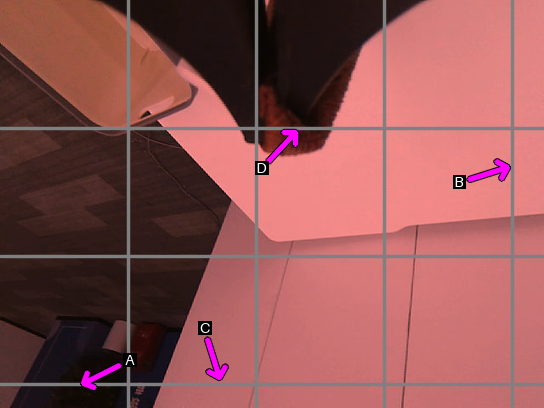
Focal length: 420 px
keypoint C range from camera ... 122 cm
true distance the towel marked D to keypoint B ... 88 cm
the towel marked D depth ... 10 cm
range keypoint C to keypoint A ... 453 cm
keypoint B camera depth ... 85 cm
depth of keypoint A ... 498 cm
